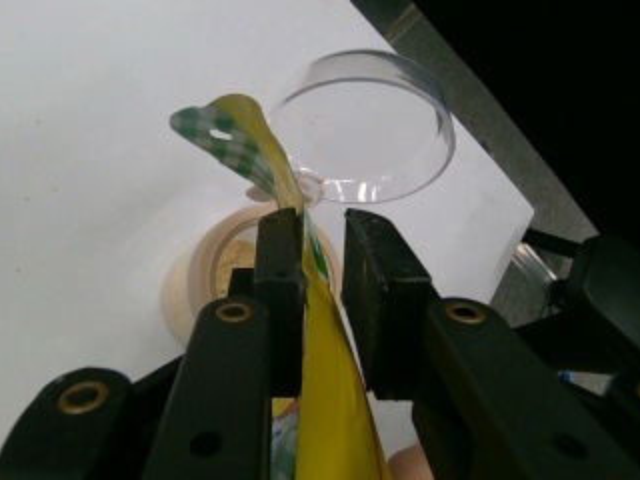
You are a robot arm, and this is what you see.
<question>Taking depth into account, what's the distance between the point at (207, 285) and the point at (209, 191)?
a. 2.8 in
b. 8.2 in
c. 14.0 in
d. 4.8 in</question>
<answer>d.</answer>
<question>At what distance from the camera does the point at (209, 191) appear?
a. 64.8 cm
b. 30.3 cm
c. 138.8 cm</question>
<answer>b.</answer>
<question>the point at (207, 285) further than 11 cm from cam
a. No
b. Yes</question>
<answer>b.</answer>
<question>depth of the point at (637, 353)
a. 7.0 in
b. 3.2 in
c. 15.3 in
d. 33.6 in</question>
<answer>c.</answer>
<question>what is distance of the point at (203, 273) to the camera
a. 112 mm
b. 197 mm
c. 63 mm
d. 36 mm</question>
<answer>b.</answer>
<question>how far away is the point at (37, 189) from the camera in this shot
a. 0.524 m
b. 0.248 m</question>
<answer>b.</answer>
